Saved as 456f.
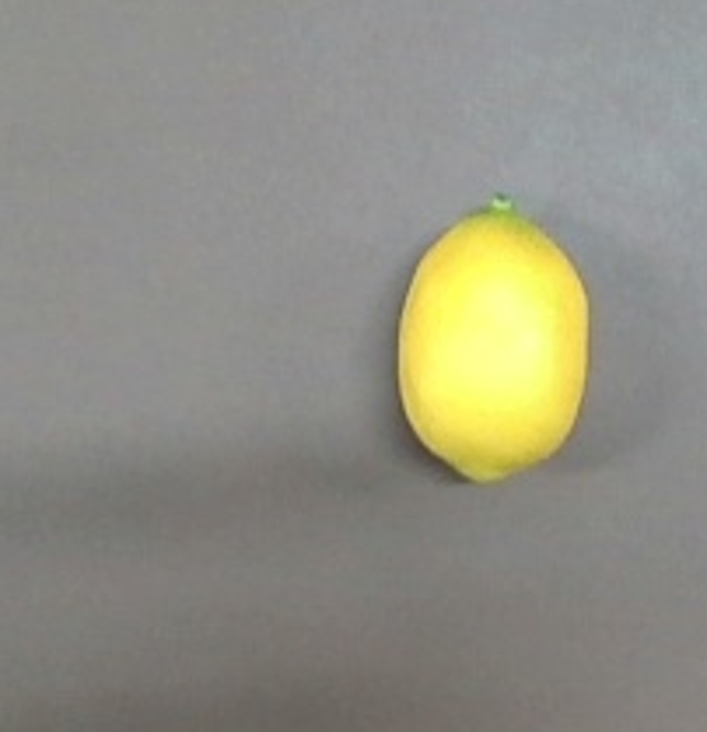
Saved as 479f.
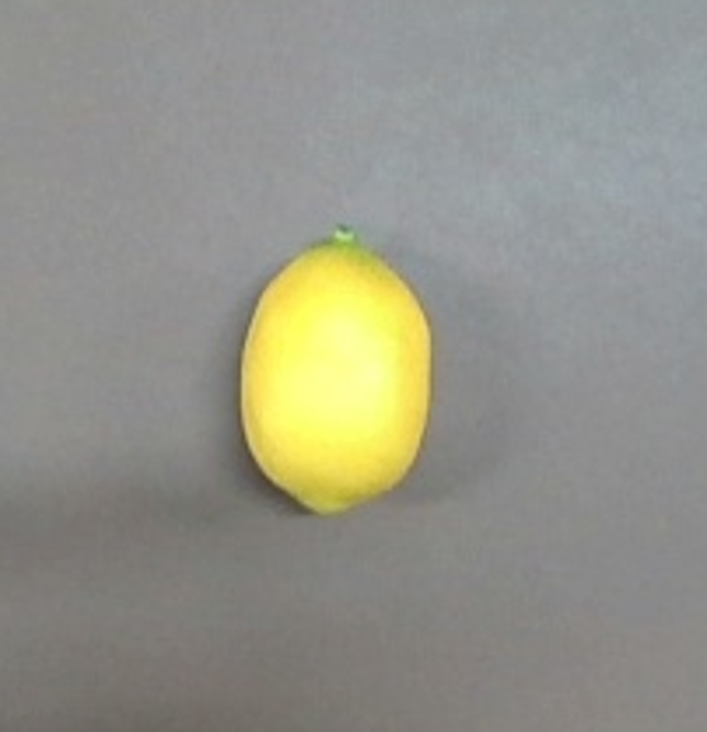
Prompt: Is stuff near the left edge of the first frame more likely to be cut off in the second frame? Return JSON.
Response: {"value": "yes"}

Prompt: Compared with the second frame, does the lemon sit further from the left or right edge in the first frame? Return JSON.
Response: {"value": "left"}

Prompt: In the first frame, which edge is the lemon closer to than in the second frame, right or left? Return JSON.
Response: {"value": "right"}

